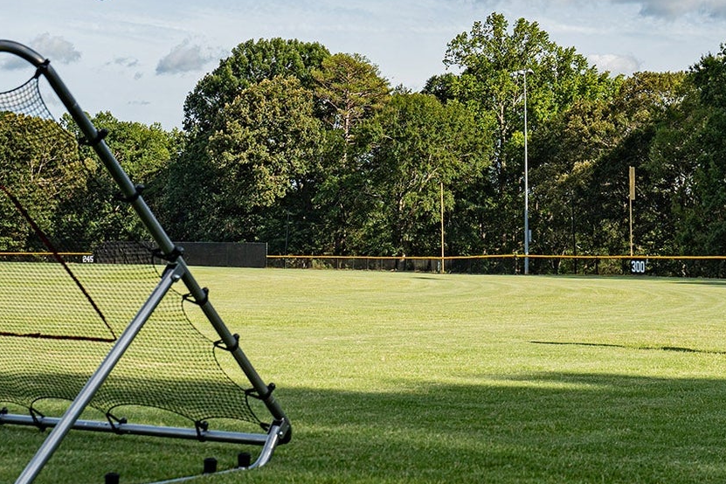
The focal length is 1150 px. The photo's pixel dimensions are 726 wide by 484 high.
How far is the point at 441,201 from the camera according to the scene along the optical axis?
7670cm

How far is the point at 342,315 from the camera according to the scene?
21.6 m

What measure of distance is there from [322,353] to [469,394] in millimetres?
4030

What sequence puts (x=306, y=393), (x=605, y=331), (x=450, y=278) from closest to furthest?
(x=306, y=393) → (x=605, y=331) → (x=450, y=278)

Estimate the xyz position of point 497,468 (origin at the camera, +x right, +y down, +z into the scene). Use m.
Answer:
(0.78, 1.29, 6.64)

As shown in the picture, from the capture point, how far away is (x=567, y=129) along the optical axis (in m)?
76.3

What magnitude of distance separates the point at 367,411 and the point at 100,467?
276 cm

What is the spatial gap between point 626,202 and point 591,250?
165 inches

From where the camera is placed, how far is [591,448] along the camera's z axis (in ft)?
24.0

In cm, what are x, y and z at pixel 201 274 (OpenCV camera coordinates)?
(-663, 130, 4823)

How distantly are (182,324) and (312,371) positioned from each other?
4.33 meters

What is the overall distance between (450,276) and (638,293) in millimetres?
21217

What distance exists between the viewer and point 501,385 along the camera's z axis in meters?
10.8

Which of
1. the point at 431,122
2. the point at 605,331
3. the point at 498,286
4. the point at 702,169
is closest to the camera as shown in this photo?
the point at 605,331

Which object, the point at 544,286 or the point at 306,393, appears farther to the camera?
the point at 544,286

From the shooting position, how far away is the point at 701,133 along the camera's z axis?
60.9 metres

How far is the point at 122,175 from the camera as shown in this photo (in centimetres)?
548

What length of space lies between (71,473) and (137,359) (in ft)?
16.7

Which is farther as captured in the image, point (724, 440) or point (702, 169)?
point (702, 169)

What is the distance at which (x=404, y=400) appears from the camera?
9655 mm

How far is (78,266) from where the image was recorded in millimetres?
6927

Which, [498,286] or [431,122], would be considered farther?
[431,122]

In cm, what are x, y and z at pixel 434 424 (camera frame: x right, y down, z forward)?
(52, 130, 835)
